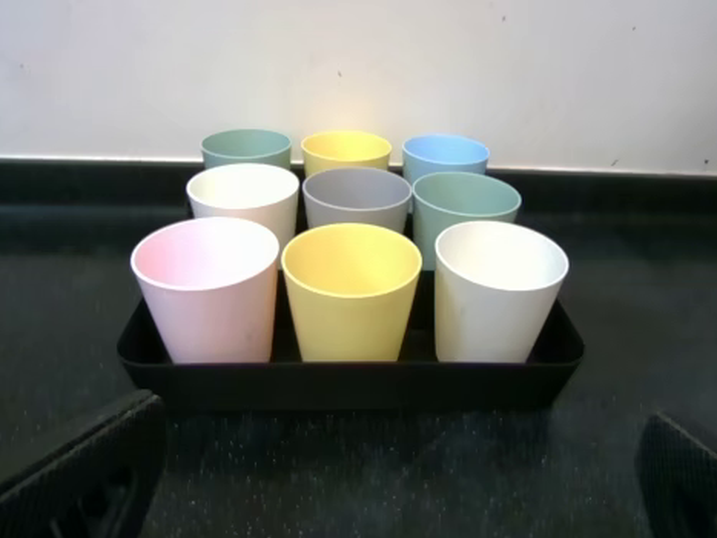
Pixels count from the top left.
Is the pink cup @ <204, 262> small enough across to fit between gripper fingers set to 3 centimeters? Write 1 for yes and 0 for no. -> 0
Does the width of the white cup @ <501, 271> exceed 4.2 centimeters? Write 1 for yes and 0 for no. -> 1
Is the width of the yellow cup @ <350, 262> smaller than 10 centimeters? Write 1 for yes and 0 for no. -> 1
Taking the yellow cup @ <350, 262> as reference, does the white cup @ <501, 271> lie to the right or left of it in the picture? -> right
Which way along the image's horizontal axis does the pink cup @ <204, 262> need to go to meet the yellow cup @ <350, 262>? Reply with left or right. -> right
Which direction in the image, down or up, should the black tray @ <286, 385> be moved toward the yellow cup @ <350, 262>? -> up
